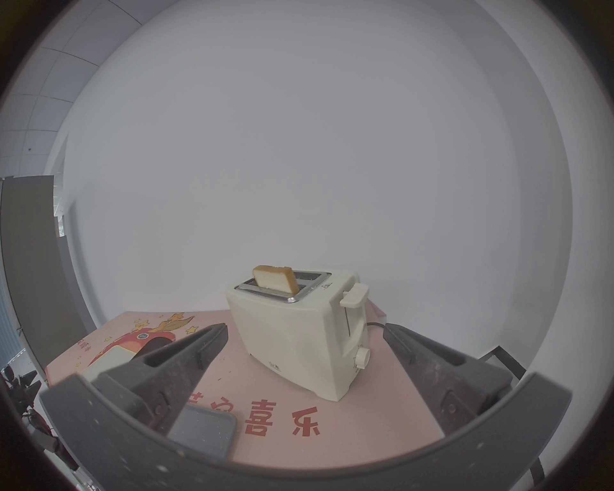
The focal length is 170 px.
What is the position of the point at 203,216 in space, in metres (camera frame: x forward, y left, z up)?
(0.440, 0.308, 0.081)

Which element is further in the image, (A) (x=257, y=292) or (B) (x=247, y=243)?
(B) (x=247, y=243)

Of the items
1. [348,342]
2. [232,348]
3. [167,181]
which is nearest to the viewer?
[348,342]

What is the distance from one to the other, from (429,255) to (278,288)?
1.471ft

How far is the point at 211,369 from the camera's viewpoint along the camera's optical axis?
253 millimetres

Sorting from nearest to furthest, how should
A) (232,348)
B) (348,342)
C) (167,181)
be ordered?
(348,342) → (232,348) → (167,181)

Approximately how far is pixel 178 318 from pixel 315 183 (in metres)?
0.618

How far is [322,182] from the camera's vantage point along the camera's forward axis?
0.413 meters

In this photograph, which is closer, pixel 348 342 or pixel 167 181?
pixel 348 342

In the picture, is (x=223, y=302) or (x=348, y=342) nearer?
(x=348, y=342)

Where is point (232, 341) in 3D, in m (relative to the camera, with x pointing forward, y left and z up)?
(0.339, 0.176, -0.231)

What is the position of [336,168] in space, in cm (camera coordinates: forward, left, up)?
(40.7, -7.5, 19.7)

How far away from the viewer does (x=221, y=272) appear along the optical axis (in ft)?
1.502

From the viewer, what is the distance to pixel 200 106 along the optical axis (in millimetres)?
392

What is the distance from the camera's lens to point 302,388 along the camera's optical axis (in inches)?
8.17

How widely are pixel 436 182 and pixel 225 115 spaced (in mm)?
658

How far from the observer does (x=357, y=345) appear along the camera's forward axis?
0.677ft

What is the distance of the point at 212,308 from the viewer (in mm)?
477

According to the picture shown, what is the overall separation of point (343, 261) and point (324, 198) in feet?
0.566

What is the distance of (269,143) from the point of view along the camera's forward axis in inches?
15.95

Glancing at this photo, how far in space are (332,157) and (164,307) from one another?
0.780 metres

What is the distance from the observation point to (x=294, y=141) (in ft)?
1.320

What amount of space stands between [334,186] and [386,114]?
0.279 metres
